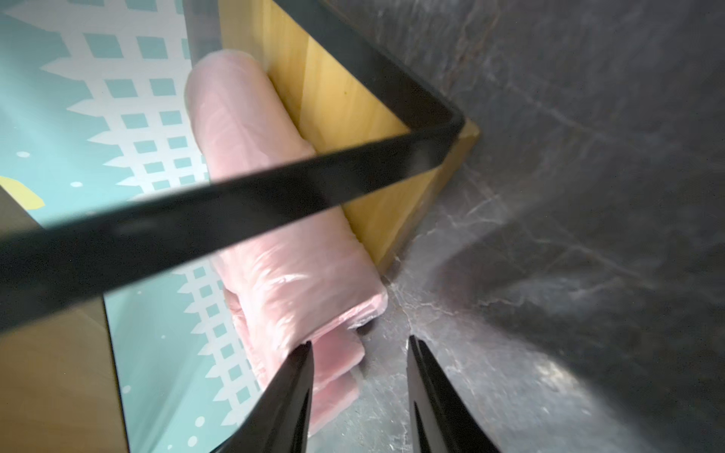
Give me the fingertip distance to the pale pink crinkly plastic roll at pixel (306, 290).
3.3 cm
